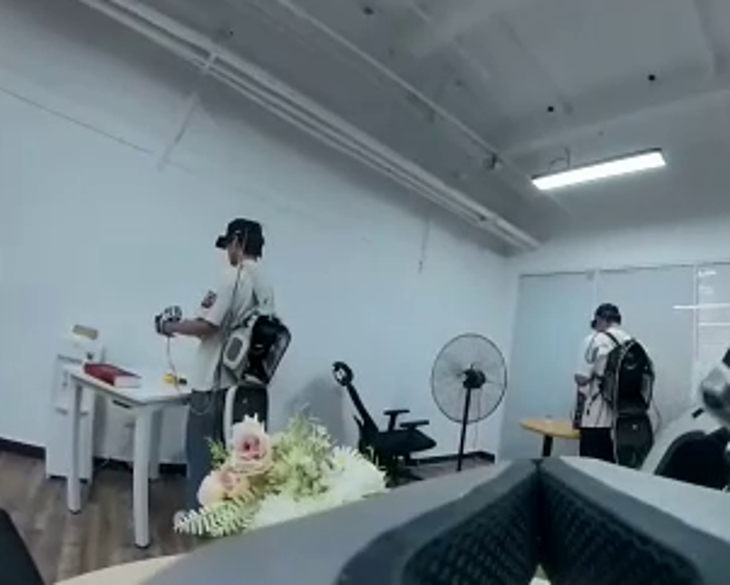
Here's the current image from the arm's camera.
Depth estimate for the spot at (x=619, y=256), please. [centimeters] 341.4 centimeters
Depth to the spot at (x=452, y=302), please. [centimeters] 427.2 centimeters
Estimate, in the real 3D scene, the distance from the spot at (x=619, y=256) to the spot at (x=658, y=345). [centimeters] 117.3 centimeters
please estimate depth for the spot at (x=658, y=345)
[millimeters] 2825 millimeters
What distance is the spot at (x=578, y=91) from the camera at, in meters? 2.831 meters
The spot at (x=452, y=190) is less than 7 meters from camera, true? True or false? True
